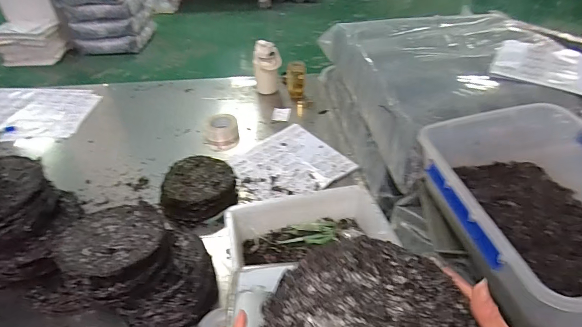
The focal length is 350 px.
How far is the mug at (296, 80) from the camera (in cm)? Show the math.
Edge pixels: (296, 61), (294, 99)
Physical span ≈ 16.4 cm
Span in the image = √((296 - 294)² + (99 - 61)²) = 38 px
Distance from the camera = focal length · physical span / span in the image = 350 · 16.4 / 38 = 151.1 cm
